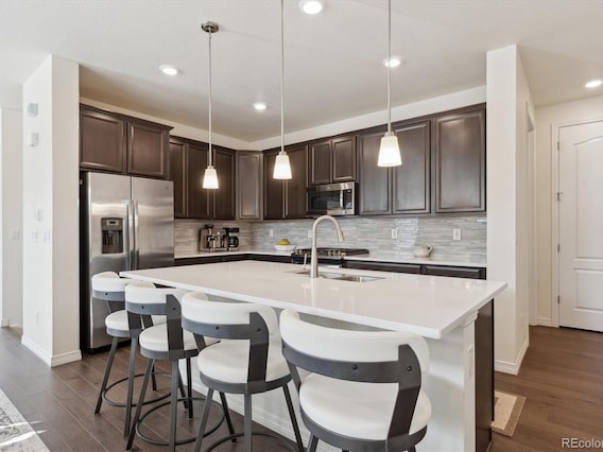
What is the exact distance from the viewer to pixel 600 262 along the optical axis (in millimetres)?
4198

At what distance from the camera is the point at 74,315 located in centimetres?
326

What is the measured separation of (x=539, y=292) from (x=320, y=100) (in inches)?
142

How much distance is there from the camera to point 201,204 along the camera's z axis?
16.4ft

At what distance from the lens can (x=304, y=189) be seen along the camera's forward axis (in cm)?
504

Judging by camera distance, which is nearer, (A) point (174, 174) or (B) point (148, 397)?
(B) point (148, 397)

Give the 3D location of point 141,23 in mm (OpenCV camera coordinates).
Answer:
(-1162, -1469, 2598)

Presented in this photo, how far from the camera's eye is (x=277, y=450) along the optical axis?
1.94m

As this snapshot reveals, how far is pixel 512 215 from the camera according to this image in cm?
303

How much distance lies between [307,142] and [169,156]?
1.84 m

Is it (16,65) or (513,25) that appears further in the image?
(16,65)

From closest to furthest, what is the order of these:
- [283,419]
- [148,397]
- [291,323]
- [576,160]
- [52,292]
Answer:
1. [291,323]
2. [283,419]
3. [148,397]
4. [52,292]
5. [576,160]

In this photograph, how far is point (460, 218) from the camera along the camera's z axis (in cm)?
411

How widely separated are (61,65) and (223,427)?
3246mm

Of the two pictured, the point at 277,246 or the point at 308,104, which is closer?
the point at 308,104

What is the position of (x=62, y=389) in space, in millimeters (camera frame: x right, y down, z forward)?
(-1776, 1215, 2635)

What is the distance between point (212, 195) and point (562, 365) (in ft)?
14.3

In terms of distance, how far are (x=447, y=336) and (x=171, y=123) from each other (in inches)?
185

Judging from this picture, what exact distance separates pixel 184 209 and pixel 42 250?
1750 mm

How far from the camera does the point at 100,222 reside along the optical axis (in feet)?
11.2

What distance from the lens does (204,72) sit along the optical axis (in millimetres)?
3444

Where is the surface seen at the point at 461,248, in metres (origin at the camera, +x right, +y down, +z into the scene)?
(1.78, 0.25, 4.11)

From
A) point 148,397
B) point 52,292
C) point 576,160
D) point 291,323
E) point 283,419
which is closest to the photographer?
point 291,323
